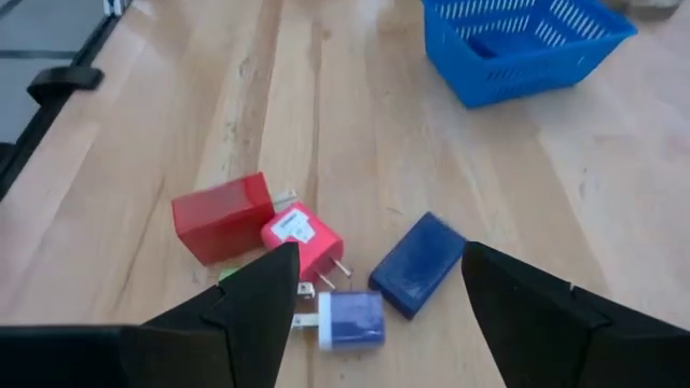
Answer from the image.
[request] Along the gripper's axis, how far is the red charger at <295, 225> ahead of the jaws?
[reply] 9 cm
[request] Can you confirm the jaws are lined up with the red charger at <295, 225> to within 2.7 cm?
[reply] no
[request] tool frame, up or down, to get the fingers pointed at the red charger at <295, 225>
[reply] down
